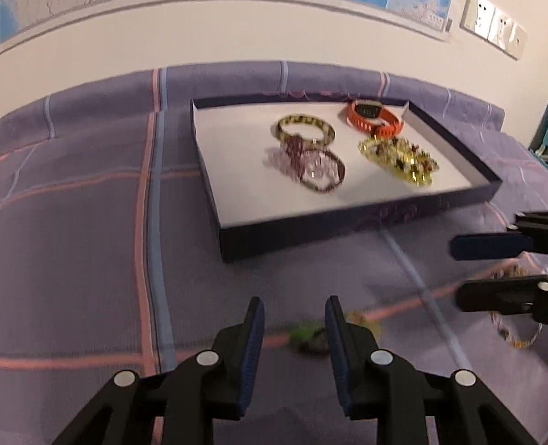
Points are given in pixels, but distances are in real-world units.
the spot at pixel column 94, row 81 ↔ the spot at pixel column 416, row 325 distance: 445 mm
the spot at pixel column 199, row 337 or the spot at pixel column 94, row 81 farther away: The spot at pixel column 94, row 81
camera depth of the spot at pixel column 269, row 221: 156 mm
